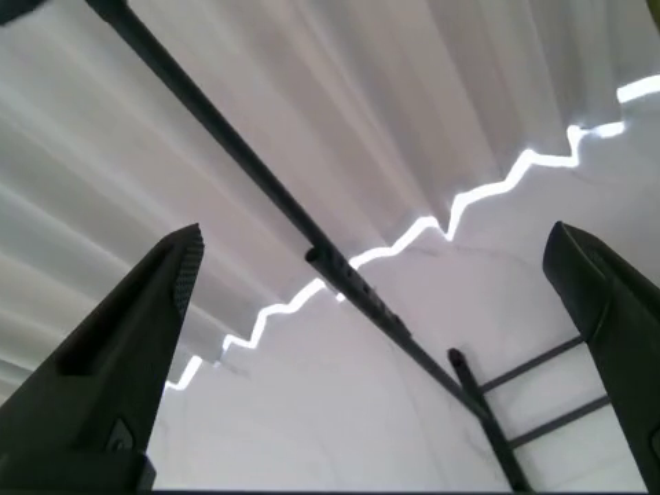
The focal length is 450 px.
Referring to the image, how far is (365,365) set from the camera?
1299mm

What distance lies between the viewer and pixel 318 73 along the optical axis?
108.5 centimetres

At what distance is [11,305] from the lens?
4.101 feet

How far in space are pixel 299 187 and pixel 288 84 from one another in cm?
29.9

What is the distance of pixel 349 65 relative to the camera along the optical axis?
1083 mm

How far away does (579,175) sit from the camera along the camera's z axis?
1.285 m

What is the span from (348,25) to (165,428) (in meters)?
1.401

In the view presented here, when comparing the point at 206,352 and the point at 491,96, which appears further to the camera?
the point at 206,352

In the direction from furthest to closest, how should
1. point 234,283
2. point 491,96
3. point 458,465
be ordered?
point 234,283
point 491,96
point 458,465

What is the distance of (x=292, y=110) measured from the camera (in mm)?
1131

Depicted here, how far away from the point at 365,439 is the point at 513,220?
75.2 centimetres

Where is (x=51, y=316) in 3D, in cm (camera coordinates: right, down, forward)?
(-80.9, 20.2, 131.3)

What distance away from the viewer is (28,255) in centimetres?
116.8

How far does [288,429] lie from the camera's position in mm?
1314

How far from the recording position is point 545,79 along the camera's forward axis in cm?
120.5

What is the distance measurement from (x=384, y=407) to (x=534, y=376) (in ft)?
1.278

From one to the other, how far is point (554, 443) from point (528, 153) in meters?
0.843

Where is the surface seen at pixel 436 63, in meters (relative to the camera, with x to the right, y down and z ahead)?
(0.271, -0.465, 1.128)

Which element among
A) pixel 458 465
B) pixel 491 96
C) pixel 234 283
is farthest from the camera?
pixel 234 283

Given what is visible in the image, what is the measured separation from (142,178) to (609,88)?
4.240ft

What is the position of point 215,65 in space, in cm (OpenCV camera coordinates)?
(-25.9, -41.3, 101.9)

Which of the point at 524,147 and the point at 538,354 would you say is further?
the point at 524,147
